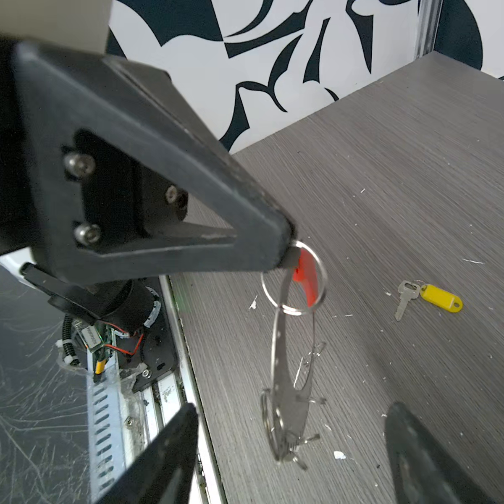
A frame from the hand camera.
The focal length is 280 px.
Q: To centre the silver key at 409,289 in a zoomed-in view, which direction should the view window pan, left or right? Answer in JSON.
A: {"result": "right"}
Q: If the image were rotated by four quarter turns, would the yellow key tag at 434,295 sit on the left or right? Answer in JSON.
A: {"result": "right"}
